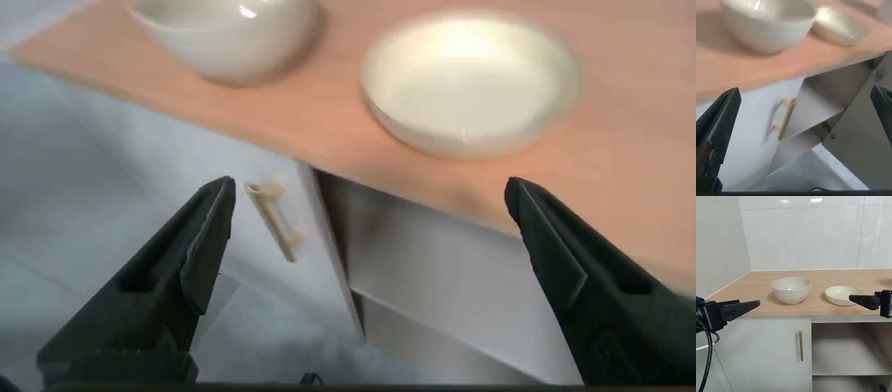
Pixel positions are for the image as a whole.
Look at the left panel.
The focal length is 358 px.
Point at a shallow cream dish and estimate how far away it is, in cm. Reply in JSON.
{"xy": [468, 75], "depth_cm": 28.1}
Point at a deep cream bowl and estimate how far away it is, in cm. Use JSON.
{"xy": [227, 32], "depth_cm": 25.4}
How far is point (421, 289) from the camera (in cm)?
54.3
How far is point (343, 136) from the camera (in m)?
0.267
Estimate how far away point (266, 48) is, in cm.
27.3
